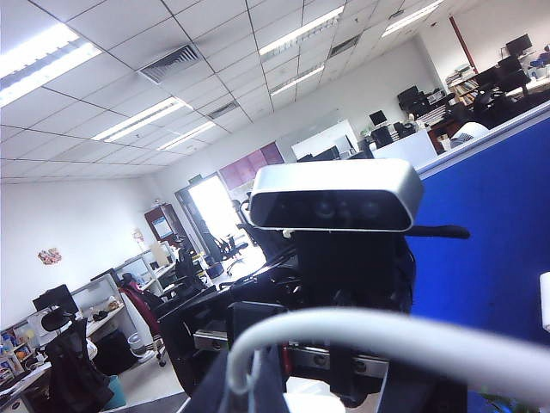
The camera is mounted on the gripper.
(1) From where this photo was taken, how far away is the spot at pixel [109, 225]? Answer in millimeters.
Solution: 5967 mm
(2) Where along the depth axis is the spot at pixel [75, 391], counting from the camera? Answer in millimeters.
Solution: 3256 mm
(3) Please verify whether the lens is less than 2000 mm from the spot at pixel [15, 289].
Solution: no
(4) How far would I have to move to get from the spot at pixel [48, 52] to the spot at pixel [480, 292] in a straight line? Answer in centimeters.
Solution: 296.1 cm
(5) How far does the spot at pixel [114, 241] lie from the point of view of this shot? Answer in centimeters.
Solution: 590.2 cm
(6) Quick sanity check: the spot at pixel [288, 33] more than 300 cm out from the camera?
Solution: yes
